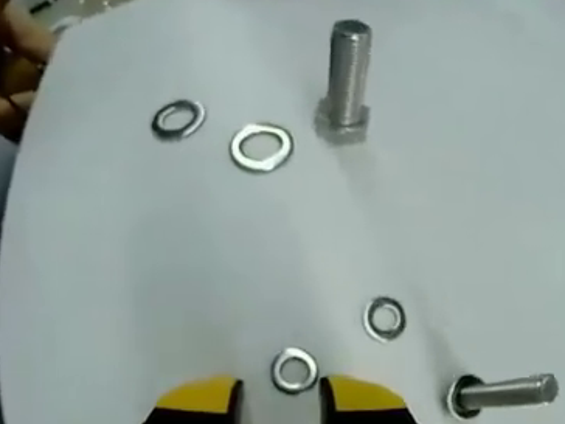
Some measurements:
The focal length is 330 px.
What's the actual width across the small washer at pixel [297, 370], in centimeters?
About 1.9 cm.
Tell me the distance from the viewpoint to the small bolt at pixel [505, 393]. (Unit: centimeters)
About 7.7 cm from the camera.
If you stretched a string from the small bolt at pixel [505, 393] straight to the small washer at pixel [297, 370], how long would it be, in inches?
Around 3.2 in, point to point.
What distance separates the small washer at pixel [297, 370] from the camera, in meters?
Its depth is about 0.126 m.
